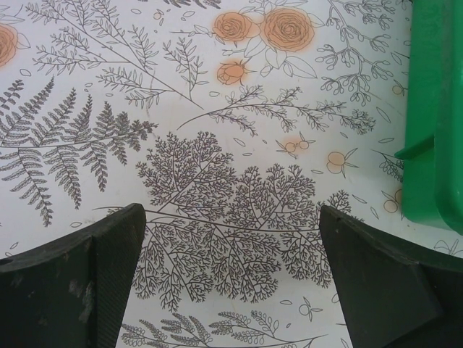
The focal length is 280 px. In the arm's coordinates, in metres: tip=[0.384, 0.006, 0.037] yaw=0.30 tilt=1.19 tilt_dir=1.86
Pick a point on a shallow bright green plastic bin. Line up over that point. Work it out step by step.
Shallow bright green plastic bin: pixel (427, 151)
Spot straight below the gripper: (229, 218)
Offset right in the picture ≈ 0.105 m
Offset up in the picture ≈ 0.030 m
Picture right, in the arm's axes = (cos(yaw), sin(yaw)) = (cos(0.30), sin(0.30)) = (0.955, 0.296)
Picture up, in the arm's axes = (-sin(yaw), cos(yaw)) = (-0.296, 0.955)
Move = offset right · picture right + offset up · picture up = 0.105 · (0.955, 0.296) + 0.030 · (-0.296, 0.955) = (0.091, 0.060) m
Target = tip + move = (0.384, 0.006) + (0.091, 0.060) = (0.475, 0.066) m
Length of the move = √(0.091² + 0.060²) = 0.109 m
Lined up to begin with (within 0.02 m)? 0.109 ≥ 0.02, so no
